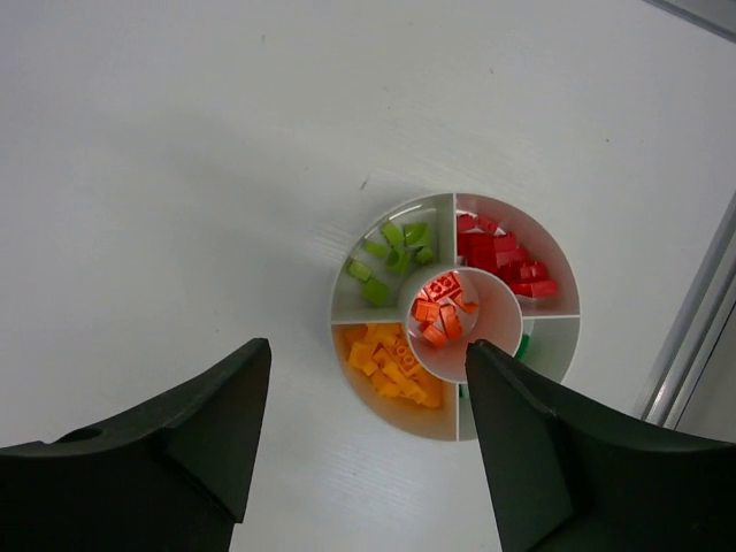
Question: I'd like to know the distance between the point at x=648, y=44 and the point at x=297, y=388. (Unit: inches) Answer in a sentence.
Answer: A straight line from the point at x=648, y=44 to the point at x=297, y=388 would be 14.9in long.

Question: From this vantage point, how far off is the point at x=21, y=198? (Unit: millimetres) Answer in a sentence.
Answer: The camera sees the point at x=21, y=198 at a depth of 346mm.

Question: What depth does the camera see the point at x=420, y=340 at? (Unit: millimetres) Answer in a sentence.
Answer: From the viewpoint of this photo, the point at x=420, y=340 is 311mm away.

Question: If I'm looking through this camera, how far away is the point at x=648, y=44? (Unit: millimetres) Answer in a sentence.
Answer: The point at x=648, y=44 lies at roughly 340mm from the camera.

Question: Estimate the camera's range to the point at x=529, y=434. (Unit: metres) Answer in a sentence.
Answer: From where the picture was taken, the point at x=529, y=434 is about 0.090m away.

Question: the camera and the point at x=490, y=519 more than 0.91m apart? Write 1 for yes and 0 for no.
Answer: 0

